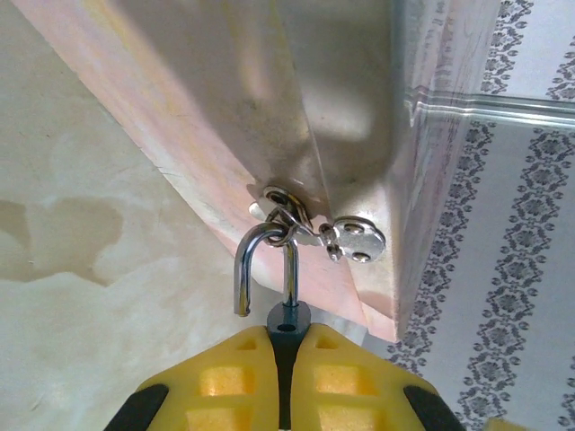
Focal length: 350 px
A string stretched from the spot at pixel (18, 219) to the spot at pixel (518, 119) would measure 80.2 centimetres.
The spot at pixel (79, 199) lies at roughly 10.2 centimetres from the camera.
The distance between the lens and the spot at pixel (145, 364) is 14.5 centimetres.
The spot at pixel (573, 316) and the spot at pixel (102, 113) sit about 72.8 centimetres from each other.
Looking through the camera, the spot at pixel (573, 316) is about 56.8 centimetres away.
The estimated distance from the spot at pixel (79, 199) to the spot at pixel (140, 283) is 4.2 centimetres.
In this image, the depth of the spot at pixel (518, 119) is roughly 66.9 centimetres.
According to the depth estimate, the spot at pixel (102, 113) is 10.1 centimetres from the camera.
